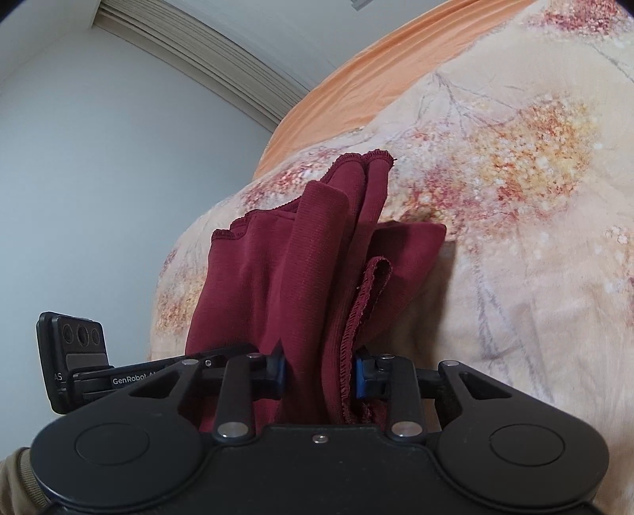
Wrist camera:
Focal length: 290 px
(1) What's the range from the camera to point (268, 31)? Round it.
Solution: About 66 in.
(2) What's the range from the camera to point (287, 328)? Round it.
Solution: About 4 in.
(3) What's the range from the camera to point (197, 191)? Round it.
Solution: About 73 in.
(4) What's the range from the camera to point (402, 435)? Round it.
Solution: About 2 in.
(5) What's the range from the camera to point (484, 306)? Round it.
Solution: About 6 in.
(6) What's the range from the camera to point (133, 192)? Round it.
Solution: About 59 in.
